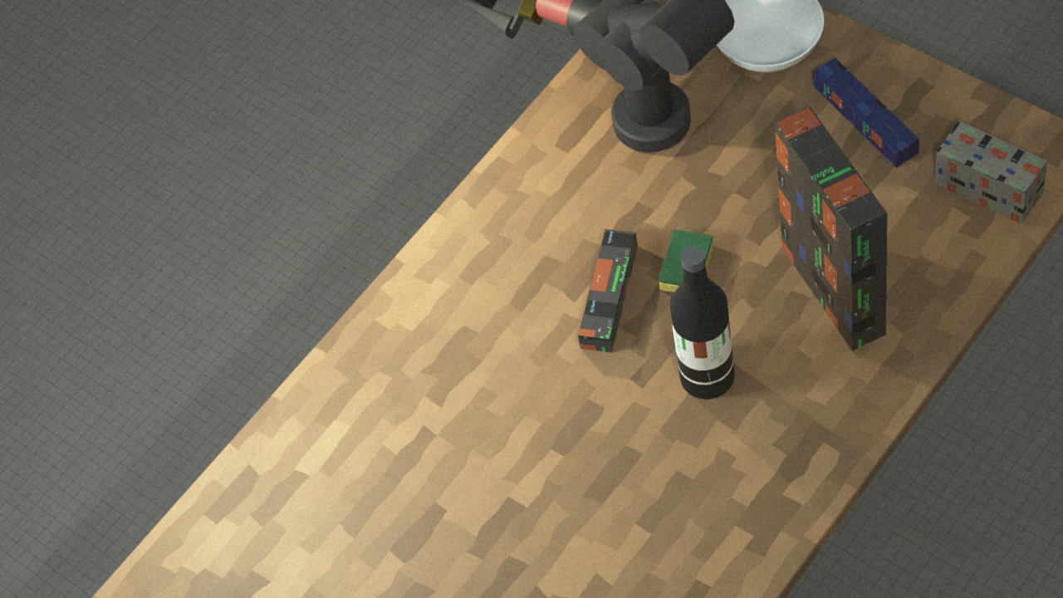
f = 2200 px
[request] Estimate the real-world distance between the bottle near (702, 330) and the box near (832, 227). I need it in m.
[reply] 0.22 metres
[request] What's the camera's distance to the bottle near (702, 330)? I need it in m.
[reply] 2.88 metres
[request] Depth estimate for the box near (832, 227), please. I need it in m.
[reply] 2.87 metres
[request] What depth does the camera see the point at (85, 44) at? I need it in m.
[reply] 4.46 metres
